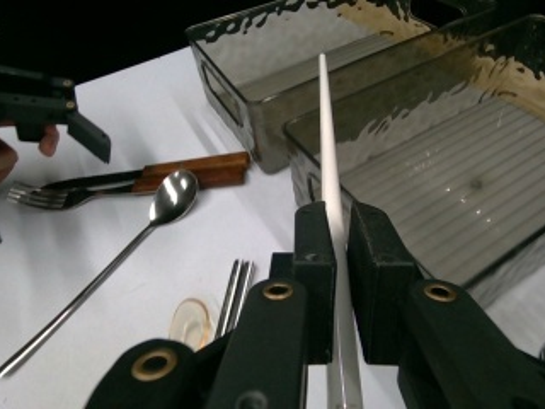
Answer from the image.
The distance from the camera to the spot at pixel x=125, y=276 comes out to 0.280 meters.
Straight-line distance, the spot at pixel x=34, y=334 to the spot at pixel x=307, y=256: 0.261 meters.
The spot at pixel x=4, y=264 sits 0.306 meters from the camera.
